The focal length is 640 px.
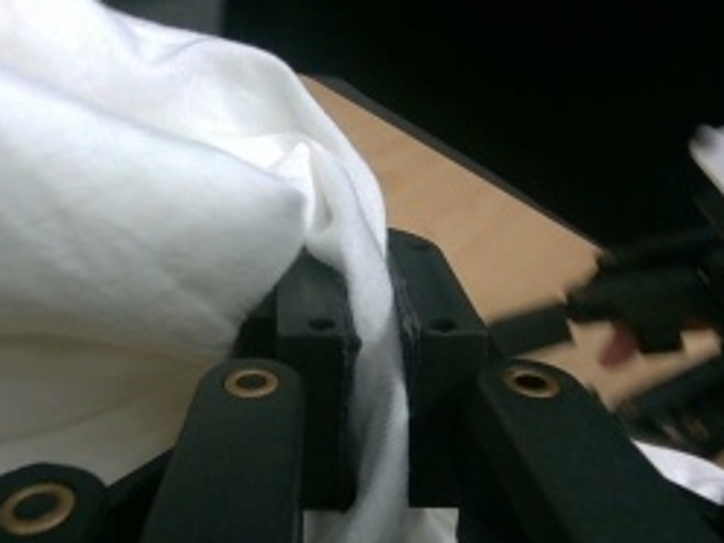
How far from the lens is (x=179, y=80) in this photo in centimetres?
11.7

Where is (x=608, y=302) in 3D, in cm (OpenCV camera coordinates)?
(10.3, 1.3, 27.9)

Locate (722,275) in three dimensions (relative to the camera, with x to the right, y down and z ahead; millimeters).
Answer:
(138, 2, 260)

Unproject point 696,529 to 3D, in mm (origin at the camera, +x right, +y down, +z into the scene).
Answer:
(26, 21, 54)

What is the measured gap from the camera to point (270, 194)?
96 mm

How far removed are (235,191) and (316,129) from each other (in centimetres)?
2.5

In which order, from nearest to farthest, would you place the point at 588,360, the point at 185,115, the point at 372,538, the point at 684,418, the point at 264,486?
the point at 264,486 < the point at 372,538 < the point at 185,115 < the point at 684,418 < the point at 588,360

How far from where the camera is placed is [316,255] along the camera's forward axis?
0.099m

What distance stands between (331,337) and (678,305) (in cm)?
23.0

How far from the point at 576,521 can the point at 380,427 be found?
0.033 metres

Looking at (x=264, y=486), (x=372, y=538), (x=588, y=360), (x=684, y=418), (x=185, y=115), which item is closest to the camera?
(x=264, y=486)

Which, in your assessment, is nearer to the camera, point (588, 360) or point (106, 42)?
point (106, 42)

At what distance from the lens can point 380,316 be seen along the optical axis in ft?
0.293

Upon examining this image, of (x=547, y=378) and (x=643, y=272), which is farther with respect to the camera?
(x=643, y=272)

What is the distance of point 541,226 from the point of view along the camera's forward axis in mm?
532

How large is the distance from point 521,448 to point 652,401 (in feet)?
0.666

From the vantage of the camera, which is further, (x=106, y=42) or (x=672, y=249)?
(x=672, y=249)

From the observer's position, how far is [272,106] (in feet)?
0.380

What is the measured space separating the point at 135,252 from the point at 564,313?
227 millimetres

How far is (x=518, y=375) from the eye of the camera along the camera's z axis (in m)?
0.075

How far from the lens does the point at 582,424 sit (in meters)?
0.066

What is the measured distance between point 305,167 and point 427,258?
2.5cm

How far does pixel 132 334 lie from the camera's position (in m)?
0.099
